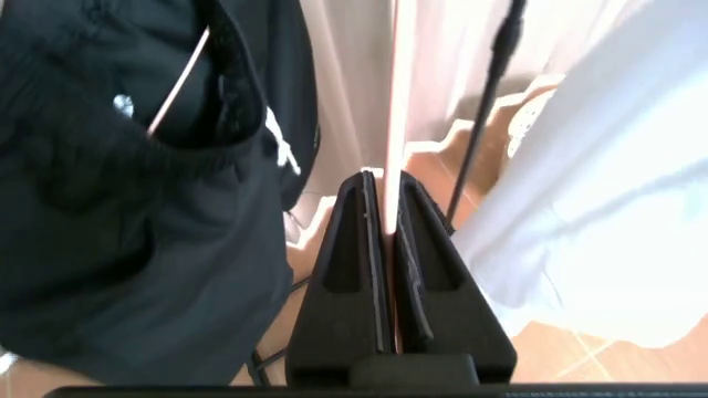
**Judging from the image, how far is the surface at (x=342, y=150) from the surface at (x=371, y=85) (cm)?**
Approximately 21.1 centimetres.

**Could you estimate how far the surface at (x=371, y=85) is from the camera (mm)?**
Approximately 931 millimetres.

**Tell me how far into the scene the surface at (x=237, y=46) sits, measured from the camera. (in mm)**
Approximately 334 millimetres.

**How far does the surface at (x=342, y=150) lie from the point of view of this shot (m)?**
Approximately 1.056 metres.

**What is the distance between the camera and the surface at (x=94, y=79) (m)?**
Approximately 0.253 metres.

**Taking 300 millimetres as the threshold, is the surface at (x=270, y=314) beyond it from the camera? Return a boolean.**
True

